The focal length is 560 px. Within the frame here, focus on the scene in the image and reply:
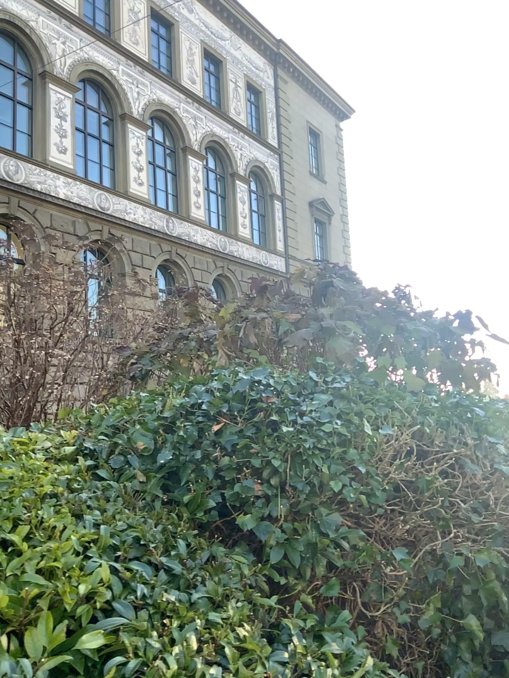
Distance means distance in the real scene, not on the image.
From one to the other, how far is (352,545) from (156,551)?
2.20 feet

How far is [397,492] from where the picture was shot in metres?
2.08

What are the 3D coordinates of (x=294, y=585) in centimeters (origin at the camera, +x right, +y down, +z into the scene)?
(12, 75, 165)

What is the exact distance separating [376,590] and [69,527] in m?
1.08

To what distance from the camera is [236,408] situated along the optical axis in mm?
2006

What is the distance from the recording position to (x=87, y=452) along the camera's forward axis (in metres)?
1.90

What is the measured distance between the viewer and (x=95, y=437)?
196 centimetres

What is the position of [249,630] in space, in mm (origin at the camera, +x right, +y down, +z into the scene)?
(-10, 711, 1337)

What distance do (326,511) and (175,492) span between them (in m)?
0.50

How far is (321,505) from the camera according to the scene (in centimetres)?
185

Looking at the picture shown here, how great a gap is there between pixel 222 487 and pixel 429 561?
76cm

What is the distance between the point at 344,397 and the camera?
2.23 m

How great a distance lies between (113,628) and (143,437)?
0.79 meters

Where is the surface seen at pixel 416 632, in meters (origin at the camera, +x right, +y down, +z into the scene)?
(0.55, 1.02, 1.89)

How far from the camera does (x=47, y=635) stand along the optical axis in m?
1.09

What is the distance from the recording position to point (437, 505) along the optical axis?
2.06m

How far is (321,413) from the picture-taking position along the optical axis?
2.00 meters
